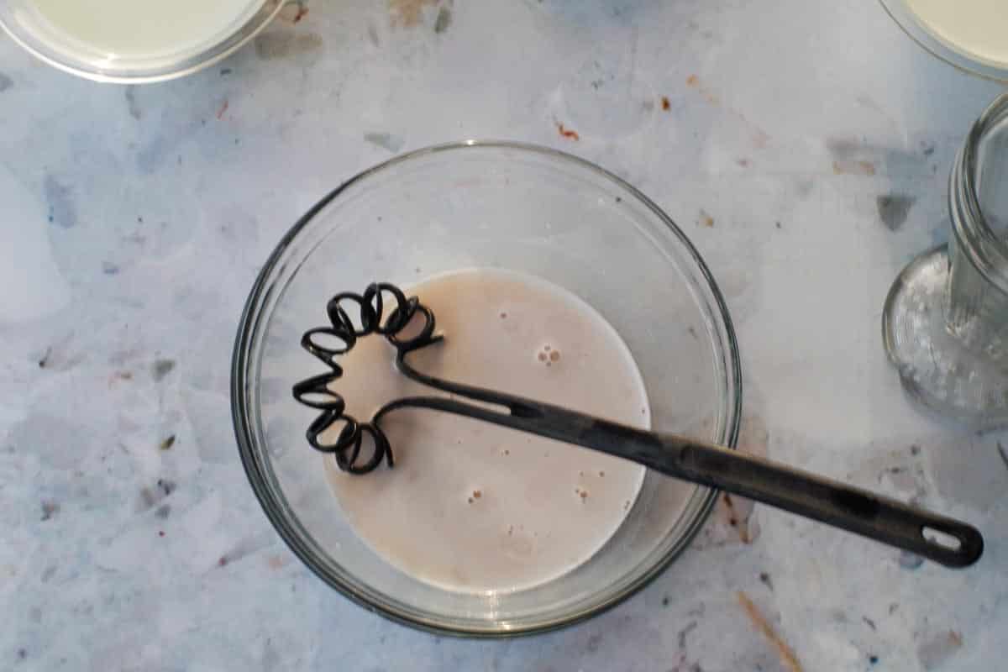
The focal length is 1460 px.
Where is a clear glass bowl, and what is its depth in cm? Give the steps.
Pixel: (502, 235)
Endpoints: (236, 433), (711, 279)
Apparent size = √((711 − 236)² + (433 − 279)²) = 499 px
True size ≈ 20.7 cm
Depth = focal length × true size ÷ apparent size = 1460 × 20.7 ÷ 499 = 60.6 cm
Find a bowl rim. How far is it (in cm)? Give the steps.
Pixel: (247, 421)
Endpoints: (231, 405), (739, 393)
Apparent size = √((739 − 231)² + (405 − 393)²) = 508 px
True size ≈ 19.6 cm
Depth = focal length × true size ÷ apparent size = 1460 × 19.6 ÷ 508 = 56.3 cm
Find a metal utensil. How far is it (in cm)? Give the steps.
Pixel: (601, 434)
Endpoints: (303, 343), (979, 545)
Apparent size = √((979 − 303)² + (545 − 343)²) = 706 px
True size ≈ 24.5 cm
Depth = focal length × true size ÷ apparent size = 1460 × 24.5 ÷ 706 = 50.7 cm
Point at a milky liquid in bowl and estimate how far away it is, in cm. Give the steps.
Pixel: (484, 465)
Endpoints: (444, 586), (544, 281)
Apparent size = √((544 − 444)² + (586 − 281)²) = 321 px
True size ≈ 13.0 cm
Depth = focal length × true size ÷ apparent size = 1460 × 13.0 ÷ 321 = 59.1 cm
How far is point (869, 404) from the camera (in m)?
0.597
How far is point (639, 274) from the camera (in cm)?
61.6
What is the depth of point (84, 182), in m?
0.629
